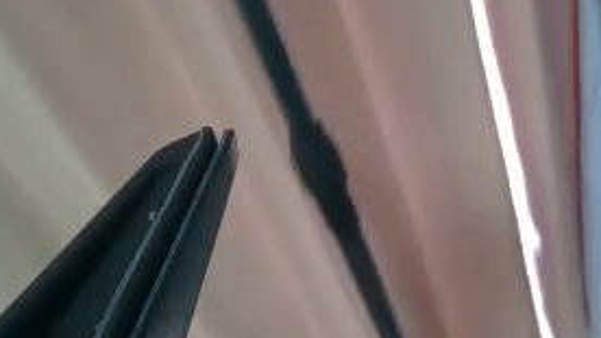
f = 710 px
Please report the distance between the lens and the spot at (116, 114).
Somewhere near 63.7 centimeters.
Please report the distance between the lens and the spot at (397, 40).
Somewhere near 59.1 centimeters.
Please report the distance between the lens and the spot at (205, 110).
Somewhere near 63.3 centimeters.
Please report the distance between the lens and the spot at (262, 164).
Somewhere near 67.6 centimeters.
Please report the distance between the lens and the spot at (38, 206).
Somewhere near 70.2 centimeters.
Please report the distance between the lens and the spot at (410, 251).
Somewhere near 77.1 centimeters.
